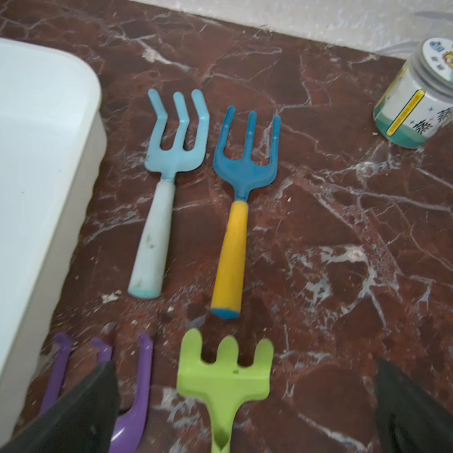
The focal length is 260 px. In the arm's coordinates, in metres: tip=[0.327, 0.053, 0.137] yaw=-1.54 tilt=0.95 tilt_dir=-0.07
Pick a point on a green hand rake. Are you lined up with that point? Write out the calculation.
Green hand rake: at (224, 375)
Where the gripper would land if it went straight down: (224, 369)
Gap right in the image ≈ 0.001 m
Gap up in the image ≈ -0.004 m
Image right, in the arm's axes = (cos(yaw), sin(yaw)) = (cos(-1.54), sin(-1.54)) = (0.031, -1.000)
Image up, in the arm's axes = (-sin(yaw), cos(yaw)) = (1.000, 0.031)
Move = gap right · image right + gap up · image up = 0.001 · (0.031, -1.000) + (-0.004) · (1.000, 0.031) = (-0.004, -0.001) m
New position = tip + move = (0.327, 0.053) + (-0.004, -0.001) = (0.323, 0.052) m
Length of the move = √((-0.004)² + (-0.001)²) = 0.004 m
Lined up (within 0.02 m)? 0.004 < 0.02, so yes
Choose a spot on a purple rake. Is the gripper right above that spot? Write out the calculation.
Purple rake: at (144, 380)
Where the gripper would land if it went straight down: (224, 369)
Gap right in the image ≈ -0.060 m
Gap up in the image ≈ -0.007 m
Image right, in the arm's axes = (cos(yaw), sin(yaw)) = (cos(-1.54), sin(-1.54)) = (0.031, -1.000)
Image up, in the arm's axes = (-sin(yaw), cos(yaw)) = (1.000, 0.031)
Move = gap right · image right + gap up · image up = -0.060 · (0.031, -1.000) + (-0.007) · (1.000, 0.031) = (-0.009, 0.060) m
New position = tip + move = (0.327, 0.053) + (-0.009, 0.060) = (0.318, 0.113) m
Length of the move = √((-0.009)² + 0.060²) = 0.061 m
Lined up (within 0.02 m)? 0.061 ≥ 0.02, so no
